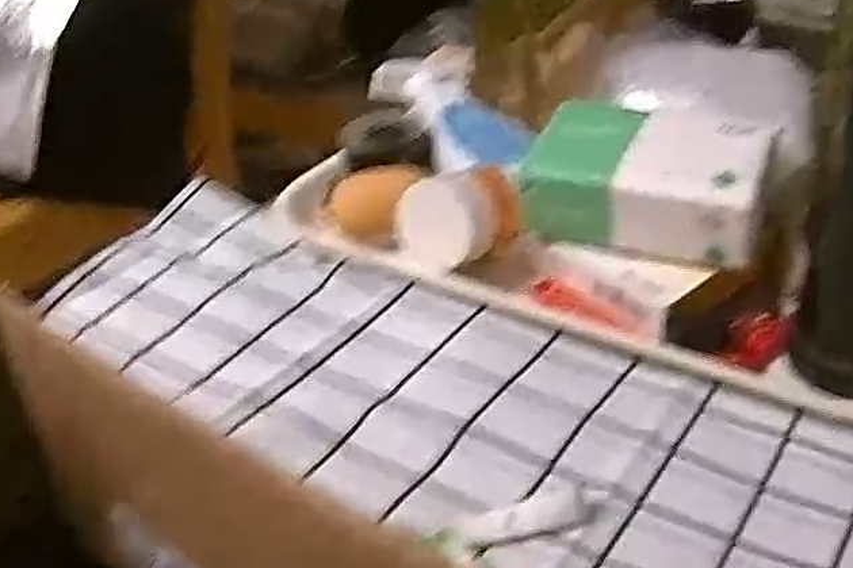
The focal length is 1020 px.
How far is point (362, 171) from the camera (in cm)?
62.8
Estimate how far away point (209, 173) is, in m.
0.94
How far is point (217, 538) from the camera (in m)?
0.25
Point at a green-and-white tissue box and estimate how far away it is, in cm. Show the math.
Location: (669, 184)
Edge pixels: (524, 159), (764, 199)
Apparent size = √((764 − 524)² + (199 − 159)²) = 243 px
True size ≈ 13.4 cm
Depth = focal length × true size / apparent size = 1020 × 13.4 / 243 = 56.2 cm
